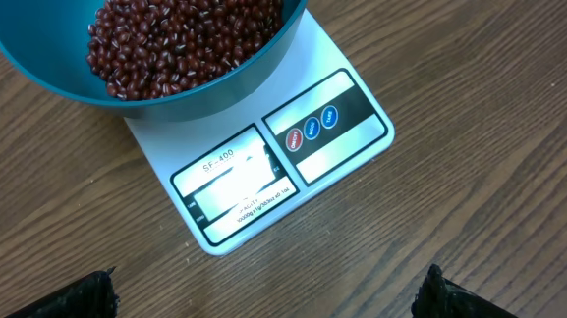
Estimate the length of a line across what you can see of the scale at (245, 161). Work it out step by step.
Physical size: about 15.3 cm
Opposite edges: (167, 193), (357, 72)
Size in the image = sqrt((357 - 167)^2 + (193 - 72)^2) = 225 px
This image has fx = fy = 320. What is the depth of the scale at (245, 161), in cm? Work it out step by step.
Depth = focal length * physical size / size in the image = 320 * 15.3 / 225 = 21.8 cm
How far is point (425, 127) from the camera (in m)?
0.229
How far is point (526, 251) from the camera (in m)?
0.207
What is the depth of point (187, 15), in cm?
18.8
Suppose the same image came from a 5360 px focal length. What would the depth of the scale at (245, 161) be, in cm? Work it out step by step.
Depth = focal length * physical size / size in the image = 5360 * 15.3 / 225 = 364.5 cm
